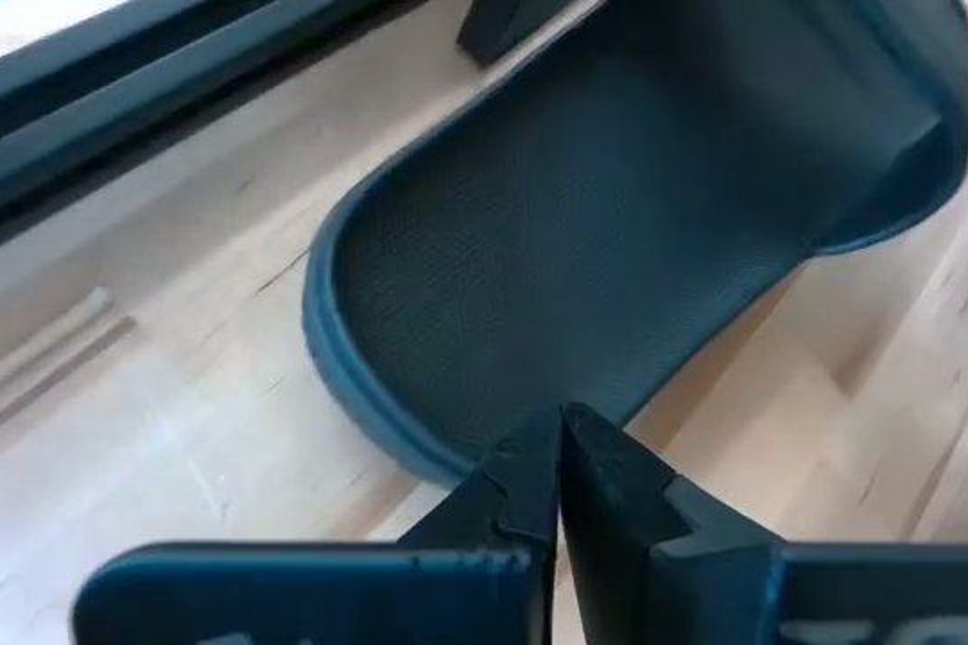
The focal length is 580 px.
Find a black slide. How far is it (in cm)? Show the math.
Location: (723, 137)
Edges: (544, 48), (729, 319)
Size in pixels = sqrt((729 - 544)**2 + (319 - 48)**2) = 328 px
Real size ~ 9.7 cm
Distance from the camera = focal length * real size / size in pixels = 580 * 9.7 / 328 = 17.2 cm
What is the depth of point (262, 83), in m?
0.138
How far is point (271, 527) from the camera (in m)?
0.123
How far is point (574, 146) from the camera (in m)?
0.166
